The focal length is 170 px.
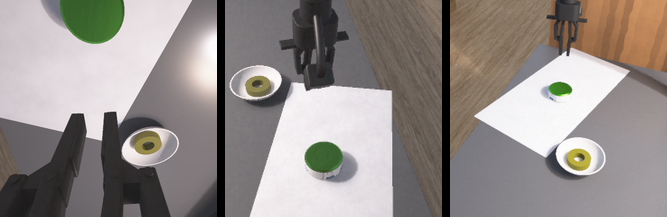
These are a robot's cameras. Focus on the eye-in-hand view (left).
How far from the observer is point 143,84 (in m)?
0.33

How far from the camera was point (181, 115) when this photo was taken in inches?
15.22

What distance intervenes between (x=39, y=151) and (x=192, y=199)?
2.018ft

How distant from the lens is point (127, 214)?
0.72m

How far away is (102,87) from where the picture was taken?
1.102 ft

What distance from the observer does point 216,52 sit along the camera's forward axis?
0.29 metres

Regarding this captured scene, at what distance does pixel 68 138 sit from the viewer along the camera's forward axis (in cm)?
10.0

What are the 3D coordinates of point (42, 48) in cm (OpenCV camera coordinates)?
(-10.8, -10.0, 28.9)

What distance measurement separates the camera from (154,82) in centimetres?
33.2

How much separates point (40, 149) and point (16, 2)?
321 mm

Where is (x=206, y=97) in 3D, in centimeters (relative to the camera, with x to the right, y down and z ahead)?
(21.4, -2.5, 35.5)

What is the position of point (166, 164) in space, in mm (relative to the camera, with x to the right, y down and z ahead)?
(176, 172, 505)

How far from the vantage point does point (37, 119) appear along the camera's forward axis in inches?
15.06

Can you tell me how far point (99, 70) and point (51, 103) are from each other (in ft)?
0.41

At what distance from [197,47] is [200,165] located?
388 mm

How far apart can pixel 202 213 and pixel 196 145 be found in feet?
1.70

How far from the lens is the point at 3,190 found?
7.3 cm
